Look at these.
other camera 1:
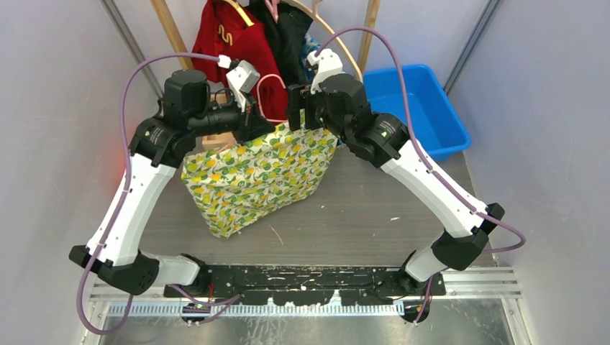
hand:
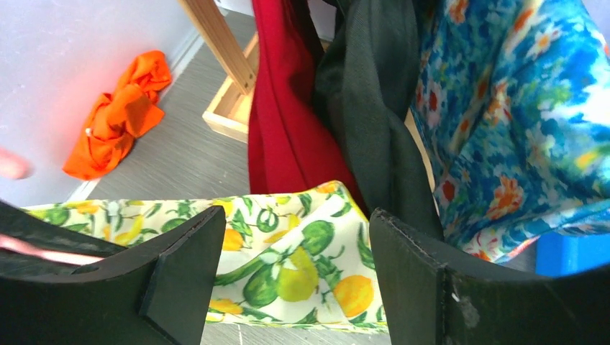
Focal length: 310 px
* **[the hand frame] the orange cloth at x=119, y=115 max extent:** 31.5 cm
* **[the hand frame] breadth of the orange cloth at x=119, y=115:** 11.6 cm
